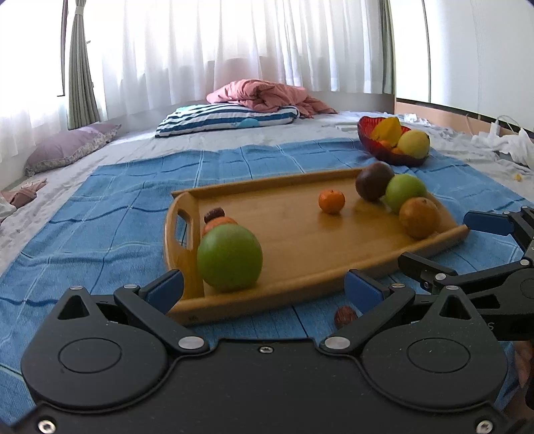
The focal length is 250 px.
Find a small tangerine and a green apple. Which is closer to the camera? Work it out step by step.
Small tangerine: at (331, 201), depth ≈ 32.8 cm
Green apple: at (229, 257), depth ≈ 19.3 cm
Comparison: 19.3 < 32.8
Closer to the camera: green apple
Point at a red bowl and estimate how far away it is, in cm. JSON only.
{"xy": [384, 154], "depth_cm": 55.9}
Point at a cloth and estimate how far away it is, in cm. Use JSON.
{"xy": [110, 214], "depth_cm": 37.0}
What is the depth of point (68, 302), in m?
0.068
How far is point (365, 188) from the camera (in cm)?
35.2
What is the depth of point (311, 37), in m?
1.476
